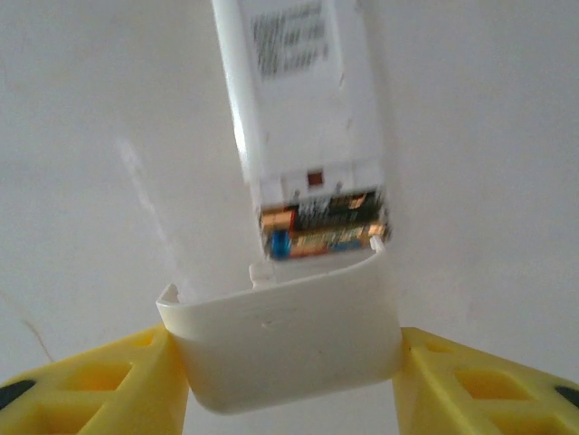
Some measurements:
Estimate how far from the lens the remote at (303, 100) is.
Close to 12.5 centimetres.

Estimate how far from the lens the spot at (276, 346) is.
Close to 7.7 centimetres.

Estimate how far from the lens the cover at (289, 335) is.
Close to 7.7 centimetres.

